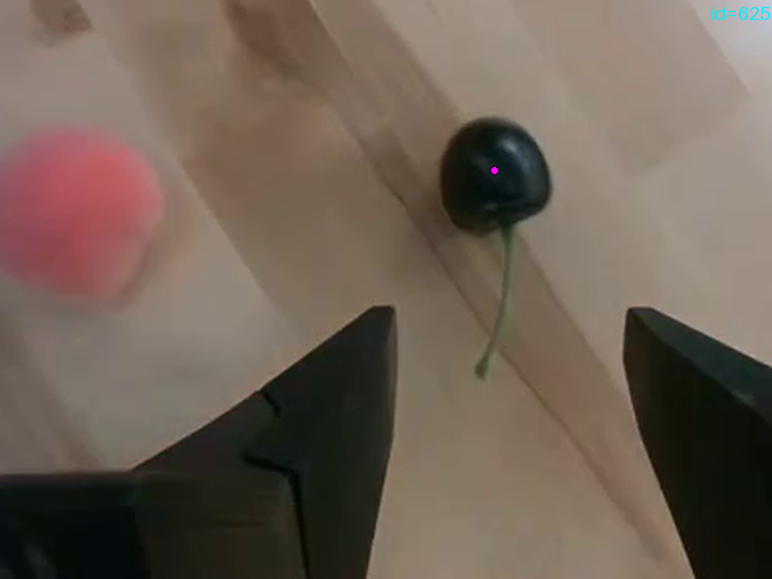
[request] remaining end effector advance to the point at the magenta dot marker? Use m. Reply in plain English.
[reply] Approximately 0.041m.
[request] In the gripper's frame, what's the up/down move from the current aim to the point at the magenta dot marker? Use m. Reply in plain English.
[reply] 0.017m up relative to the gripper axis.
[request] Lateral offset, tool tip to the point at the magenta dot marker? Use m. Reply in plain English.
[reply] Should be 0.005m left.
